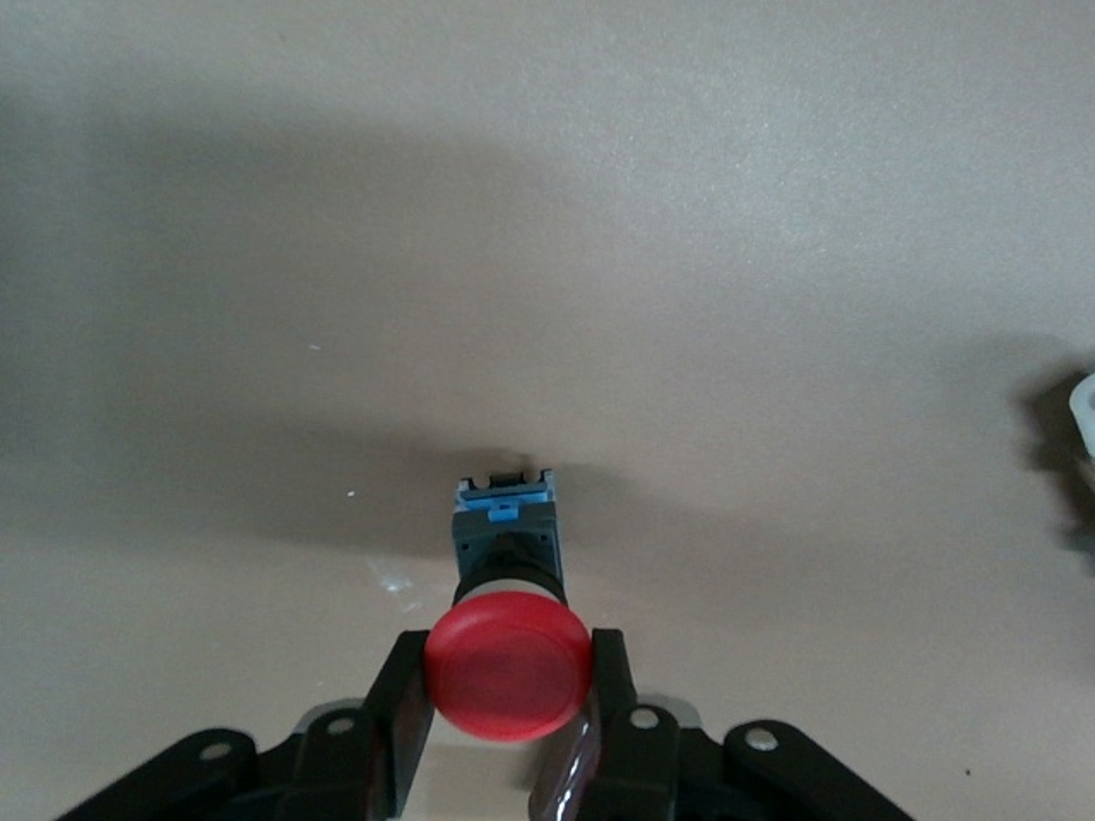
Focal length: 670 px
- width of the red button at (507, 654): 35mm.
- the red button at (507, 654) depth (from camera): 142mm.
